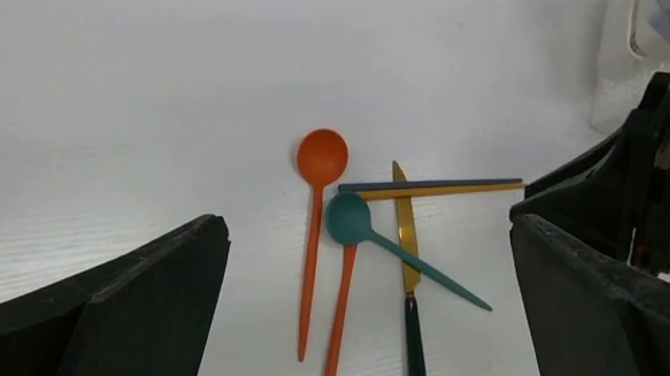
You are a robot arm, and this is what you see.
**Distance from the end of the fingers to the black-handled gold knife, please. Measure in m. No need to be exact.**
0.30 m from the fingertips.

